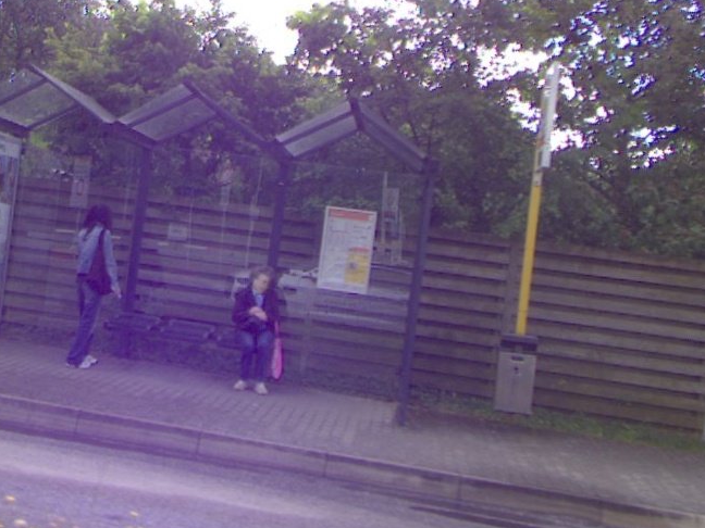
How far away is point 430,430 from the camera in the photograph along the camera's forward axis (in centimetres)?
993

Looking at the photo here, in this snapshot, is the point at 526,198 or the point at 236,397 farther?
the point at 526,198

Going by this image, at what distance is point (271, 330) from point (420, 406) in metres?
1.72

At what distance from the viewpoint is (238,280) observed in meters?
12.1

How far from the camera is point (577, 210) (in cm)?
1218

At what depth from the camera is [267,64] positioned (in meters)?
13.3

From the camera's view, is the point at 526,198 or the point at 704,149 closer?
the point at 526,198

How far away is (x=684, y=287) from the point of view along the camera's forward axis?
39.0 ft

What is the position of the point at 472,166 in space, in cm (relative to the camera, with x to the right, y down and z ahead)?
(129, -105, 1232)

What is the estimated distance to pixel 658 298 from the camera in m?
11.9

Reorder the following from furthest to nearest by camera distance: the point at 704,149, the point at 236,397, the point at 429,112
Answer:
1. the point at 704,149
2. the point at 429,112
3. the point at 236,397

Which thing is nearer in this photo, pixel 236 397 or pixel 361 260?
pixel 236 397

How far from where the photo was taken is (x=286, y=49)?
12986 mm

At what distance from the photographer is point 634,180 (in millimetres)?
13155

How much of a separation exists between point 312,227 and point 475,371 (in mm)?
2293

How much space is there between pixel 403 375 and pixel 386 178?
255 cm

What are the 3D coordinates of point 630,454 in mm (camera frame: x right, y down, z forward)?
(2460, 1658, 10343)

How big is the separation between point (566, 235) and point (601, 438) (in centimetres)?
231

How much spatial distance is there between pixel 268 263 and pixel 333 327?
101 cm

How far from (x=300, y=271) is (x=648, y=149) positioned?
611 cm

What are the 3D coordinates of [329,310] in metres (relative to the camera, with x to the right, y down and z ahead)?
(-0.29, 0.48, 12.00)

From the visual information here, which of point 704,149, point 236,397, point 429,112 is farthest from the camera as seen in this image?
point 704,149

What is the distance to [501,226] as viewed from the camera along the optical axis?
39.2 feet
